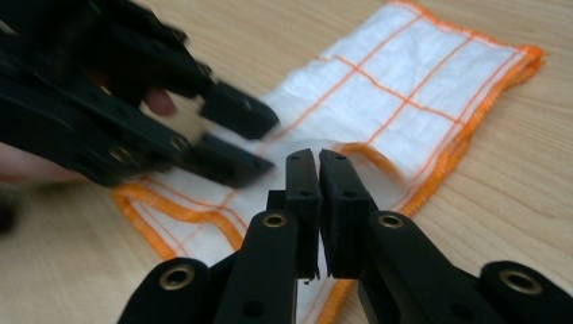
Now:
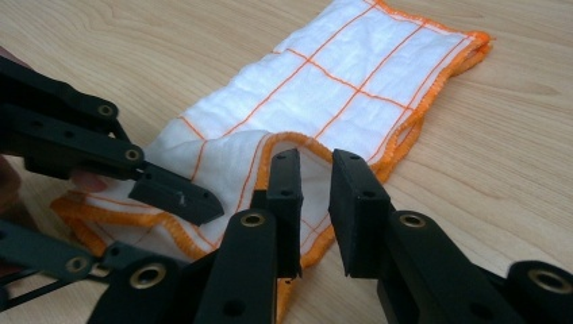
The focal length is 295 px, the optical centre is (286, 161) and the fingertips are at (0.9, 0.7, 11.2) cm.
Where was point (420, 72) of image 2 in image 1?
[470, 85]
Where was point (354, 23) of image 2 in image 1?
[402, 33]
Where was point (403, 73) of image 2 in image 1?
[453, 86]
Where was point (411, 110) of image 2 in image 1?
[462, 123]
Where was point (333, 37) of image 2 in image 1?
[380, 46]
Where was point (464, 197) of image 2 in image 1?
[515, 214]
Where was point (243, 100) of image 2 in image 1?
[293, 105]
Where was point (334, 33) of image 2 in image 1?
[381, 42]
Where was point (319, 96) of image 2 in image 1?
[368, 105]
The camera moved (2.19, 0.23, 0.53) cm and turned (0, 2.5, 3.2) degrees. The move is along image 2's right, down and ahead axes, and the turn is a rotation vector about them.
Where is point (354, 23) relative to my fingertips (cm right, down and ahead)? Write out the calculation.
Same point in image 1: (402, 33)
Lens distortion: small
With the camera's turn undone = (402, 33) rotated by (0, -2.5, -3.2) degrees = (380, 29)
Shift in x = 380 - 354 = 26 px
Pixels from centre = 380 - 286 = 94 px
Depth = (focal length * move right - pixels from centre * move ahead) / shift = (295 * 2.19 - 94 * 0.53) / 26 = (646.05 - 49.82) / 26 = 596.23 / 26 = 22.9 cm
Right of the camera = (x - centre x) * depth / focal length = (354 - 286) * 22.9 / 295 = 5.3 cm
Down from the camera = (y - centre y) * depth / focal length = (23 - 161) * 22.9 / 295 = -10.7 cm
From the fingertips = (right, down, depth) - fingertips = (5.3, -10.7, 22.9) - (0.9, 0.7, 11.2) = (4.4, -11.4, 11.7) cm
Between the fingers? no
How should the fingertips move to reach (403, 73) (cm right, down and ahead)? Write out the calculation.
Same point in image 1: (453, 86)
Lens distortion: small
With the camera's turn undone = (453, 86) rotated by (0, -2.5, -3.2) degrees = (432, 79)
Shift in x = 432 - 403 = 29 px
Pixels from centre = 432 - 286 = 146 px
Depth = (focal length * move right - pixels from centre * move ahead) / shift = (295 * 2.19 - 146 * 0.53) / 29 = (646.05 - 77.38) / 29 = 568.67 / 29 = 19.6 cm
Right of the camera = (x - centre x) * depth / focal length = (403 - 286) * 19.6 / 295 = 7.8 cm
Down from the camera = (y - centre y) * depth / focal length = (73 - 161) * 19.6 / 295 = -5.8 cm
From the fingertips = (right, down, depth) - fingertips = (7.8, -5.8, 19.6) - (0.9, 0.7, 11.2) = (6.9, -6.5, 8.4) cm
Between the fingers? no
